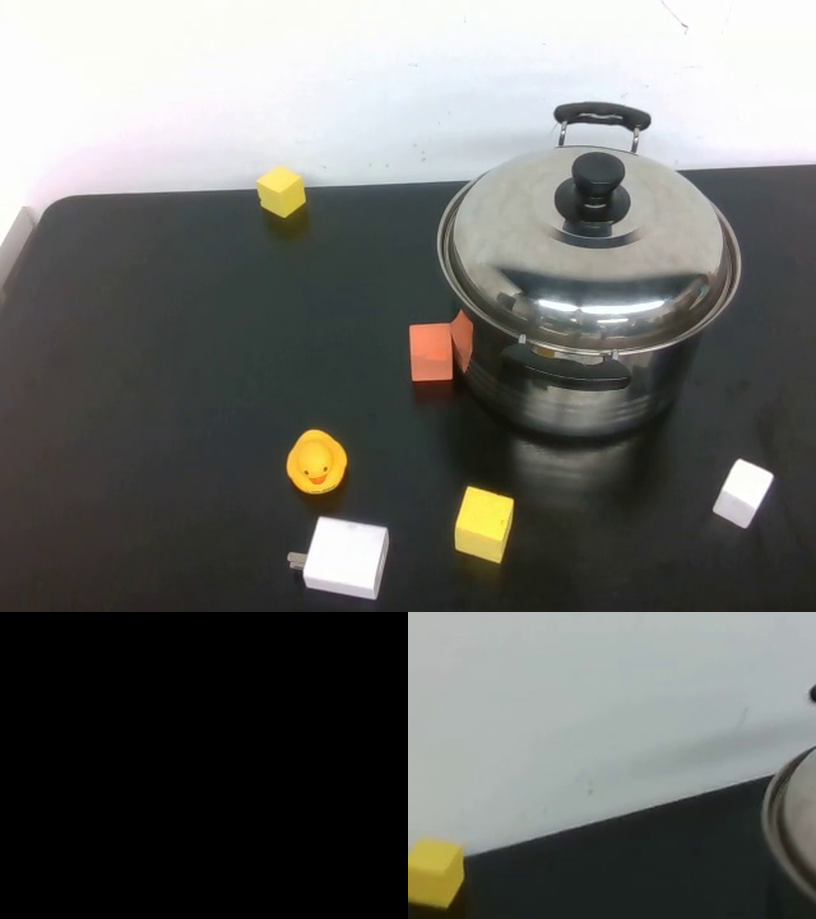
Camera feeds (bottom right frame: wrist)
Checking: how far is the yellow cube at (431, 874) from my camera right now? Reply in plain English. Depth: 66.1 centimeters.
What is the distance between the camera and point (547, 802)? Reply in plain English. That's 75.1 centimeters.
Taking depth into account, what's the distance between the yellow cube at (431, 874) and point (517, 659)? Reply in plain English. Best guess: 17.2 centimeters.
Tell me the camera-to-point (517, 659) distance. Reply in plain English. I'd say 66.9 centimeters.
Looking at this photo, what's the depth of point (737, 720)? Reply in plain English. Estimated at 78.6 centimeters.
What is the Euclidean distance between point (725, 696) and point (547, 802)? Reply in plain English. Somewhere around 17.5 centimeters.
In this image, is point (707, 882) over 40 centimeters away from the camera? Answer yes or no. Yes.
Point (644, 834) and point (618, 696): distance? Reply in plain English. It's about 11.9 centimeters.
